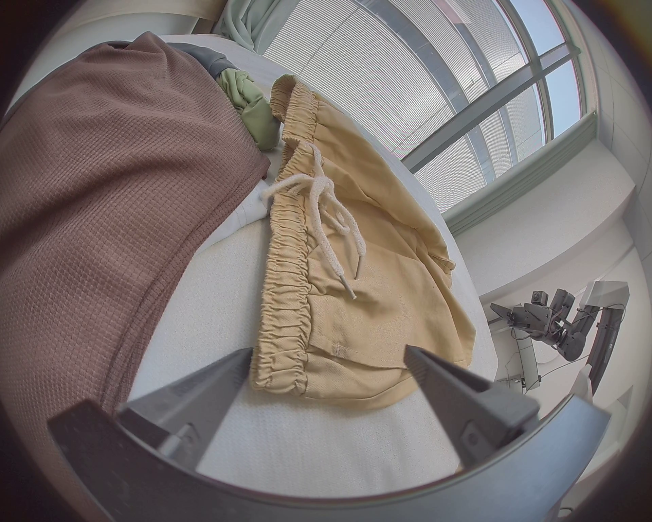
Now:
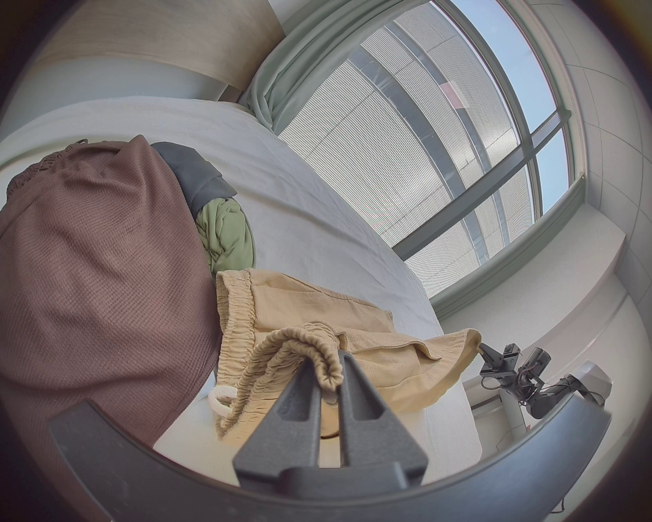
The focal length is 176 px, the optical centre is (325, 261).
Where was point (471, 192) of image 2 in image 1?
[476, 105]
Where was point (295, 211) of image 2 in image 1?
hidden
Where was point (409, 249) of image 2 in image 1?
[417, 161]
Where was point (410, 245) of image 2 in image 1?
[418, 157]
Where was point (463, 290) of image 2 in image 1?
[473, 206]
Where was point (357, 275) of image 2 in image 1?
hidden
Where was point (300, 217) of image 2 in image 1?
hidden
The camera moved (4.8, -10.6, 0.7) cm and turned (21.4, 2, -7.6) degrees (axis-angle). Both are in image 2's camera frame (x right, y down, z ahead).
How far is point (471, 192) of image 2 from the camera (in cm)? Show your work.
In image 1: (476, 105)
Lens distortion: too large to triangulate
Depth by eye ~ 112.8 cm
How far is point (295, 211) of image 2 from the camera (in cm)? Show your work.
In image 1: hidden, so can't triangulate
Depth by eye ~ 44.1 cm
